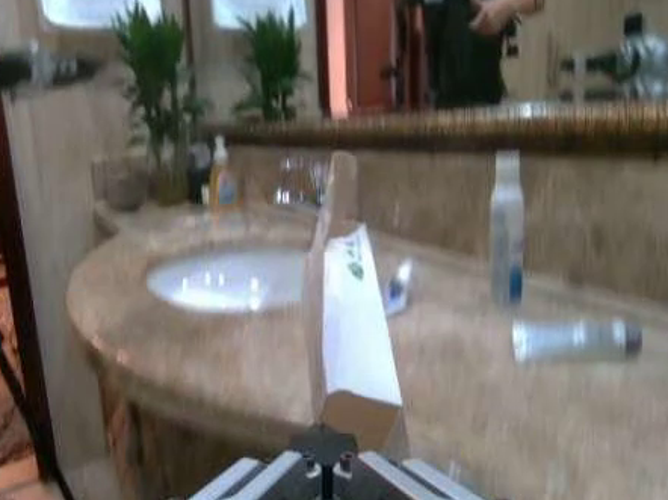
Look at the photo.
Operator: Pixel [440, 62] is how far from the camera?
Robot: 1.960m
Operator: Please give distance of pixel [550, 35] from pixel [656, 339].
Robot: 1.956m
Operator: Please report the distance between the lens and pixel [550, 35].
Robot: 2.236m
